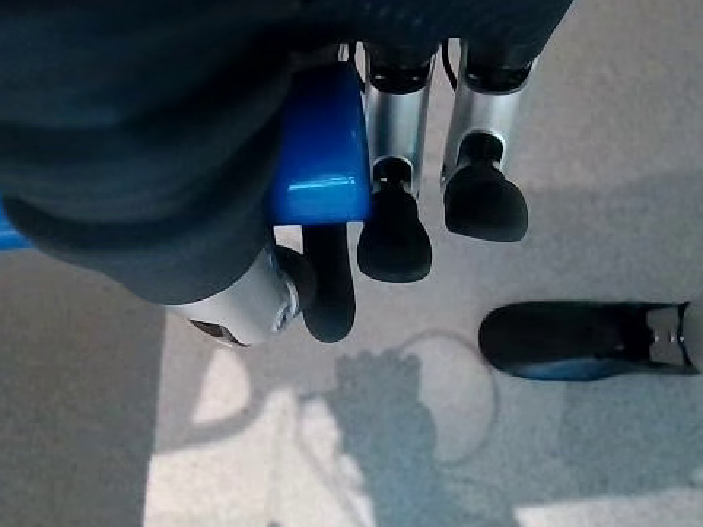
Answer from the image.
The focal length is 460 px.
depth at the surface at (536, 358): 45 cm.
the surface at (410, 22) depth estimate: 9 cm.
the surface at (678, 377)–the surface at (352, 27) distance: 50 cm.
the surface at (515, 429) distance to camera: 45 cm.
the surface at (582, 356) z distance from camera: 44 cm.
